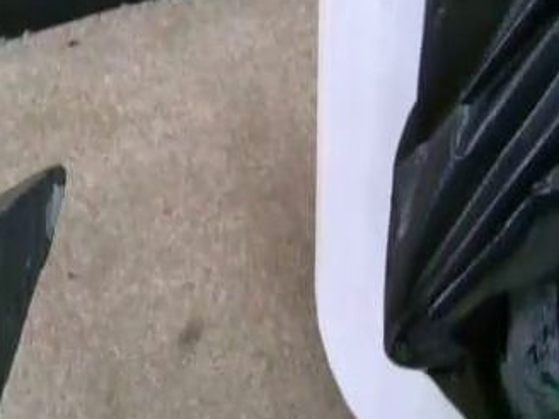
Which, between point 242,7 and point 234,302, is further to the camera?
point 242,7

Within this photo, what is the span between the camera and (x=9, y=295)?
0.098m

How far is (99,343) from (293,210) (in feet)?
0.507

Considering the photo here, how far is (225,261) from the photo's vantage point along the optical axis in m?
0.382

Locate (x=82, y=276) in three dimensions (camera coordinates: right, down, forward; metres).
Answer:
(-0.135, 0.035, 0.369)

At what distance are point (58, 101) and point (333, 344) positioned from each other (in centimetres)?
29.9

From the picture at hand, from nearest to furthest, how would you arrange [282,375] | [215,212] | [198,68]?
1. [282,375]
2. [215,212]
3. [198,68]

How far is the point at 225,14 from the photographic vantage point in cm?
54.4

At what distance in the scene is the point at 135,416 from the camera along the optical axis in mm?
318

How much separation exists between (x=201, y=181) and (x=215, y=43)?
0.140 meters

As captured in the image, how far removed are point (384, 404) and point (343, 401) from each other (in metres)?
0.050

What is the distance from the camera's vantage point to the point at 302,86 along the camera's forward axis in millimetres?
490

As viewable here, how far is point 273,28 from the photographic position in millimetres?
536

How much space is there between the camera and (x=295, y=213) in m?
0.409

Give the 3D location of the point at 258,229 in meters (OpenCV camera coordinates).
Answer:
(-0.016, 0.010, 0.399)

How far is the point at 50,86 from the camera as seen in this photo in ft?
1.559

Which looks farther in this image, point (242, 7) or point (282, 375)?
point (242, 7)
